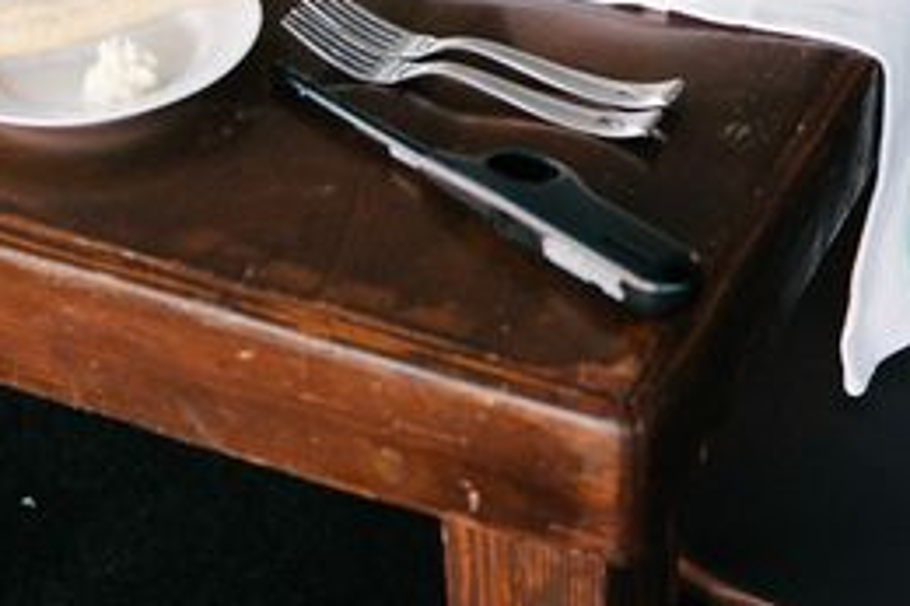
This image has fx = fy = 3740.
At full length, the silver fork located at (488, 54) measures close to 0.21 m.
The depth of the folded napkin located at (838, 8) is 2.04 m.
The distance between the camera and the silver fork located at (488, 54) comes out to 2.00 m.
